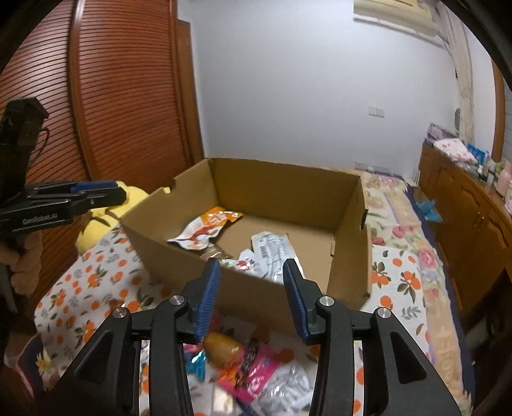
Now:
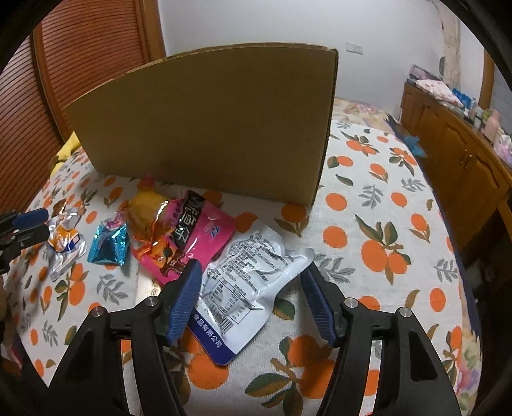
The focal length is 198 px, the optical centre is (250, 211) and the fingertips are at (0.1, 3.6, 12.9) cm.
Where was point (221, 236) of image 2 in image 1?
[270, 367]
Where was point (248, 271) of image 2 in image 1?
[288, 395]
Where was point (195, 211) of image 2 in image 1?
[254, 350]
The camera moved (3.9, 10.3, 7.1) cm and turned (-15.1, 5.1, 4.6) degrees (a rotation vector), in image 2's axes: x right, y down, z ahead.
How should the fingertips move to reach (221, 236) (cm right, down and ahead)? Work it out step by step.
Same point in image 1: (270, 367)
Lens distortion: too large to triangulate
Estimated depth ≈ 14.2 cm
Right of the camera = (x − centre x) × depth ÷ focal length = (221 − 250) × 14.2 ÷ 198 = -2.1 cm
Down from the camera = (y − centre y) × depth ÷ focal length = (236 − 211) × 14.2 ÷ 198 = 1.8 cm
From the fingertips = (right, down, depth) − fingertips = (-2.1, 1.8, 14.2) − (0.1, 3.6, 12.9) = (-2.2, -1.8, 1.3) cm
Would the fingertips close on that exact spot? no
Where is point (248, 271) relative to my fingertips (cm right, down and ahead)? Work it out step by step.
Same point in image 1: (288, 395)
Lens distortion: too large to triangulate
Estimated depth ≈ 11.0 cm
Right of the camera = (x − centre x) × depth ÷ focal length = (248 − 250) × 11.0 ÷ 198 = -0.1 cm
Down from the camera = (y − centre y) × depth ÷ focal length = (271 − 211) × 11.0 ÷ 198 = 3.3 cm
From the fingertips = (right, down, depth) − fingertips = (-0.1, 3.3, 11.0) − (0.1, 3.6, 12.9) = (-0.2, -0.3, -1.9) cm
Would the fingertips close on that exact spot? yes
